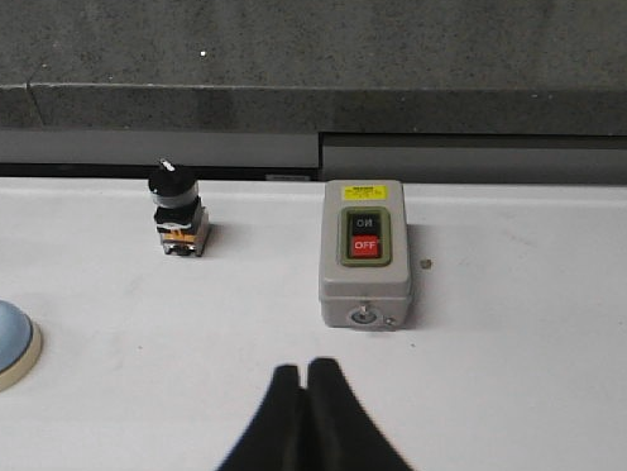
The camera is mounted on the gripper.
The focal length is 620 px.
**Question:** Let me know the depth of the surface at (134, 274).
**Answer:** 18.1 inches

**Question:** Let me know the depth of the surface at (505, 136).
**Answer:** 19.1 inches

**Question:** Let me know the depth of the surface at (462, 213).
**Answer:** 19.4 inches

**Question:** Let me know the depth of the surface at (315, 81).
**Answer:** 18.2 inches

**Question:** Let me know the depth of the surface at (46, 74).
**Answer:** 19.0 inches

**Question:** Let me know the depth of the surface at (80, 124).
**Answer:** 19.4 inches

